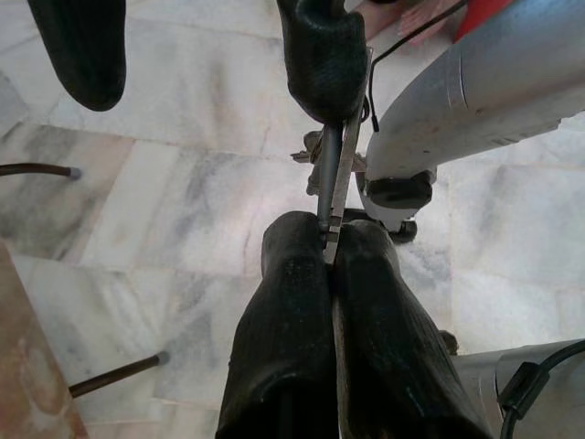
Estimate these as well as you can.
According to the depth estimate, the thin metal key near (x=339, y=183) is 9.0cm from the camera.
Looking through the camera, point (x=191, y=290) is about 78.4cm away.
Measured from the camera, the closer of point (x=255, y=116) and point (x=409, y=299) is point (x=409, y=299).
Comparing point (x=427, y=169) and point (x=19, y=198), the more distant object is point (x=19, y=198).
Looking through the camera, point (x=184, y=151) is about 84.9cm away.
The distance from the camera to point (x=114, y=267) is 80.1cm.
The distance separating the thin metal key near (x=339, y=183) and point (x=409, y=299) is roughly 3.5cm.
